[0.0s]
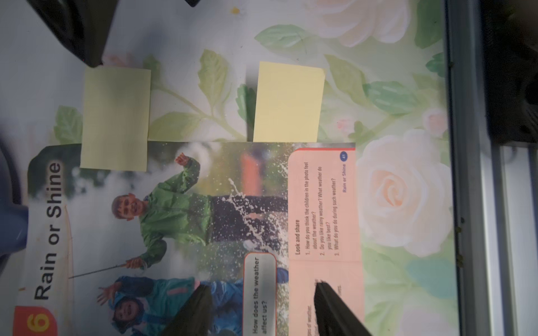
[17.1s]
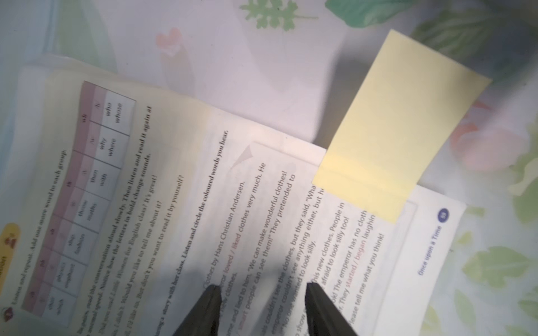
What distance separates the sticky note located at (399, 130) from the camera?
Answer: The camera depth at the sticky note located at (399, 130) is 0.103 m.
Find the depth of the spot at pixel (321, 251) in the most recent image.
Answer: Relative to the camera, the spot at pixel (321, 251) in the most recent image sits at a depth of 0.112 m.
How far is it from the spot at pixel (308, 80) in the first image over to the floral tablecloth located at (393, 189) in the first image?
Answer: The 3D distance between the spot at pixel (308, 80) in the first image and the floral tablecloth located at (393, 189) in the first image comes to 0.112 m.
